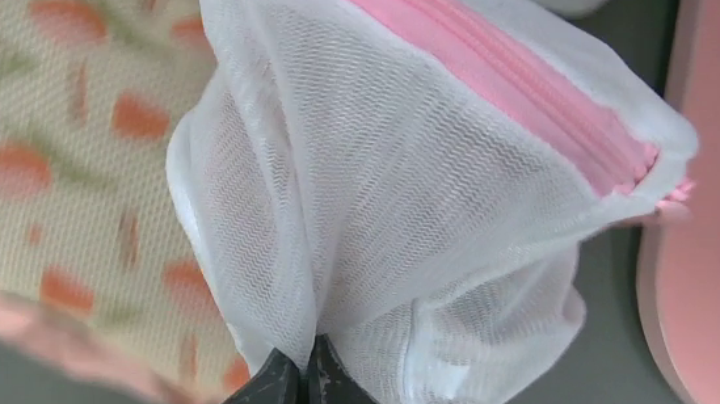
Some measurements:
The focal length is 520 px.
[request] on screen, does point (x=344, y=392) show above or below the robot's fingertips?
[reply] Below
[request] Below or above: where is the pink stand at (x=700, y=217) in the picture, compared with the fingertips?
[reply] Above
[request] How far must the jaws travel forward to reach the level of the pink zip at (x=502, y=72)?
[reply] 2.1 inches
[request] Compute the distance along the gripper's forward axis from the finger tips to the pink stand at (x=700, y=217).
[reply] 3.6 inches
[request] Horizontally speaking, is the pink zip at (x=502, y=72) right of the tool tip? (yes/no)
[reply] Yes
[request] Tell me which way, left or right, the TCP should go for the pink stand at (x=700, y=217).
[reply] Right
